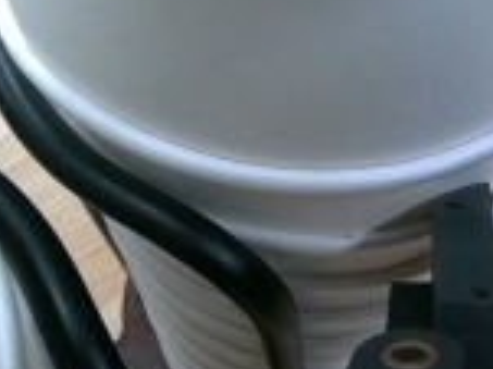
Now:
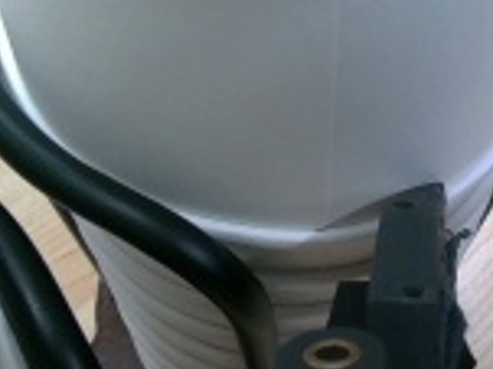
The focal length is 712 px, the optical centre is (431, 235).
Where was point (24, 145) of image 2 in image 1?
[55, 137]
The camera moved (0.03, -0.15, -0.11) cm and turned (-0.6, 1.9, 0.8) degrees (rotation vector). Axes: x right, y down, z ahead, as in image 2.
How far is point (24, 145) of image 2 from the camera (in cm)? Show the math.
Match in image 1: (55, 137)
Lens distortion: small
With the camera's turn undone = (55, 137) rotated by (0.6, -1.9, -0.8) degrees = (22, 133)
Disparity in y = 133 − 145 = -12 px
Pixels from centre = 133 − 235 = -102 px
Depth = (focal length × move down − pixels from centre × move ahead) ÷ disparity = (712 × (-0.15) − (-102) × (-0.11)) ÷ (-12) = (-106.8 − 11.22) ÷ (-12) = -118.02 ÷ (-12) = 9.8 cm
